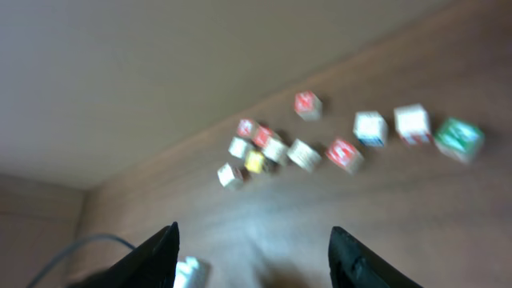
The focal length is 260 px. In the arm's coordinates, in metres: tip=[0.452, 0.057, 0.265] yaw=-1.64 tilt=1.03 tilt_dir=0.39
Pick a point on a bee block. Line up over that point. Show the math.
Bee block: pixel (459, 137)
Spot straight below the gripper: (397, 258)
Offset right in the image ≈ 0.090 m
Offset up in the image ≈ 0.115 m
Image right, in the arm's axes = (cos(yaw), sin(yaw)) = (cos(-1.64), sin(-1.64)) = (-0.069, -0.998)
Image up, in the arm's axes = (-sin(yaw), cos(yaw)) = (0.998, -0.069)
Move = offset right · image right + offset up · image up = 0.090 · (-0.069, -0.998) + 0.115 · (0.998, -0.069) = (0.109, -0.098) m
Target = tip + move = (0.452, 0.057) + (0.109, -0.098) = (0.561, -0.041) m
Length of the move = √(0.109² + (-0.098)²) = 0.147 m
Lined up to begin with (within 0.02 m)? 0.147 ≥ 0.02, so no
